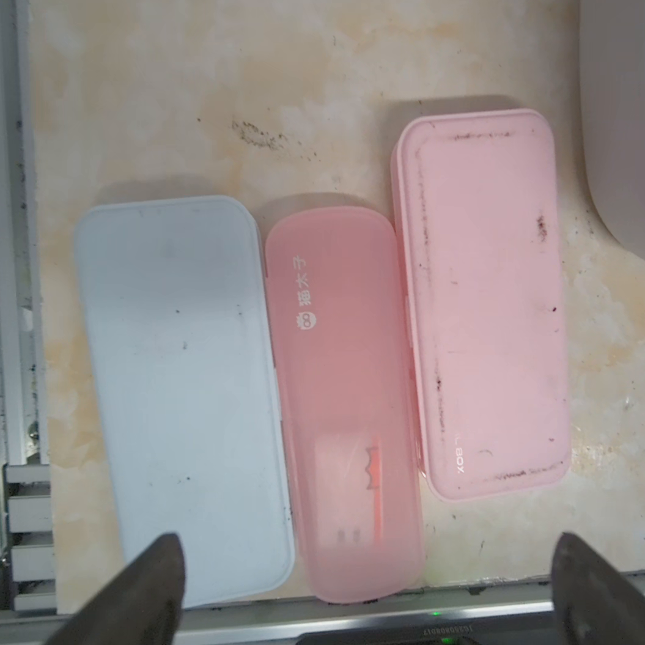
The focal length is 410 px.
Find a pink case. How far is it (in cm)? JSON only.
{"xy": [474, 183], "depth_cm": 22.1}
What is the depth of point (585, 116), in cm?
23.9
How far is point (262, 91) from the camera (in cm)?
23.3
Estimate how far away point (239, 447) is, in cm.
22.3
